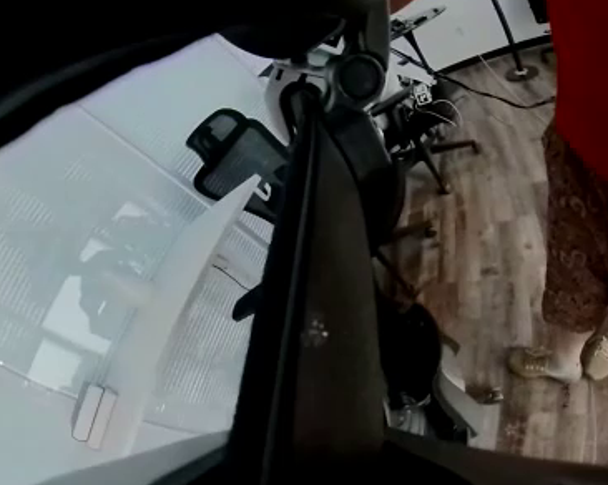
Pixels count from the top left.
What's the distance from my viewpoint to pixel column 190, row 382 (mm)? It's 993mm away.
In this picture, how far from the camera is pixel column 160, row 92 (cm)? I'd say 124.9cm.
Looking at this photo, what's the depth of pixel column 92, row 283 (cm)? That's 84.7cm.
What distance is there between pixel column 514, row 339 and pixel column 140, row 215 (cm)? Just about 165.3cm.
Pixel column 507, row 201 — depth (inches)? That's 43.9in.
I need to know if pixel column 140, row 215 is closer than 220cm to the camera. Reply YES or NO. YES.
